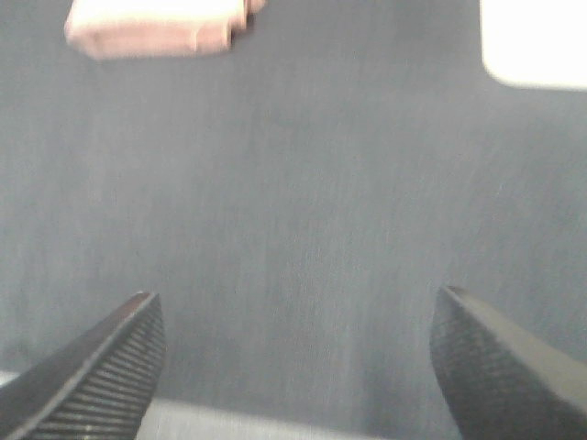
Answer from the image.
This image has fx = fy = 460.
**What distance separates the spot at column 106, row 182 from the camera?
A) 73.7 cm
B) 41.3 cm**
B

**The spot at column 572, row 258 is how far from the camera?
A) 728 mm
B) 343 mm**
B

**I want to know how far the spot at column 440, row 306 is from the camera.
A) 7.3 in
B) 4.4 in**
B

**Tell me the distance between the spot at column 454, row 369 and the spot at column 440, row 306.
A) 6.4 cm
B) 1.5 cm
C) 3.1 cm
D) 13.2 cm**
B

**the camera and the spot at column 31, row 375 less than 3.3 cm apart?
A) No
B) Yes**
A

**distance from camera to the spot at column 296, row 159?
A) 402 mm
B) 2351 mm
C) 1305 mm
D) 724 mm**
A

